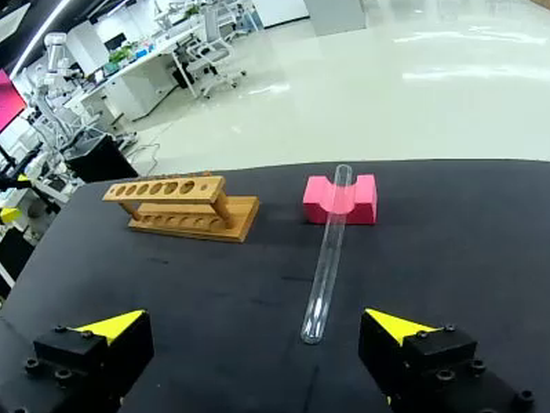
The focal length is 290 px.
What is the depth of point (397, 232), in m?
0.293
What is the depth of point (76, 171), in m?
2.133
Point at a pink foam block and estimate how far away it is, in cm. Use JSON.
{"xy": [356, 202], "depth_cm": 29.7}
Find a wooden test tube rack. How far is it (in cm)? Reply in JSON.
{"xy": [196, 214], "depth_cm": 41.6}
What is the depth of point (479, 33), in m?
2.137
